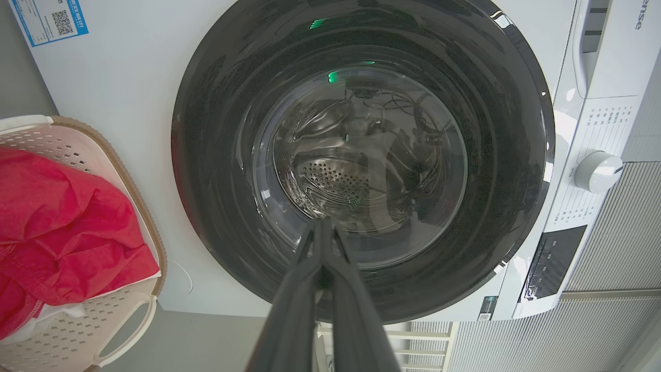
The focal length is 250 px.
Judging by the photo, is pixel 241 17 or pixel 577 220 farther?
pixel 577 220

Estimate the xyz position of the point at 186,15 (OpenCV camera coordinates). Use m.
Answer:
(-0.152, -0.178, 0.264)

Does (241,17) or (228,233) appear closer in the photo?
(241,17)

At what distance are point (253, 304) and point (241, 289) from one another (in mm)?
41

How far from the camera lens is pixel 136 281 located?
348 millimetres

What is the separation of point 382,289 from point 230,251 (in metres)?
0.22

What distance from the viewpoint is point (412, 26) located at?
23.0 cm

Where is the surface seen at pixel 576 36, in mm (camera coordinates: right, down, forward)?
(232, -136, 221)

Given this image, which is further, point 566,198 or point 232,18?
point 566,198

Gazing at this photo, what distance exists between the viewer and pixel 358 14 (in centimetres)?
22.7

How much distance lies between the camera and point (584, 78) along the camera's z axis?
237 mm

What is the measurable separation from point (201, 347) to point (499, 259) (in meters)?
0.73

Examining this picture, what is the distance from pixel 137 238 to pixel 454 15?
17.68 inches

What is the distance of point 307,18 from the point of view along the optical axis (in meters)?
0.23

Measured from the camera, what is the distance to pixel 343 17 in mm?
230

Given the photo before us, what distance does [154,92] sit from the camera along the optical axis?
308mm

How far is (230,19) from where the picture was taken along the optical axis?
23.7 centimetres

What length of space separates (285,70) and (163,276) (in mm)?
353

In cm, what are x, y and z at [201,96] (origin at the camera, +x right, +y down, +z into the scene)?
(-13.8, -9.2, 27.3)

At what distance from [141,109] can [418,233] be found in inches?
16.07

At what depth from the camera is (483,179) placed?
296mm
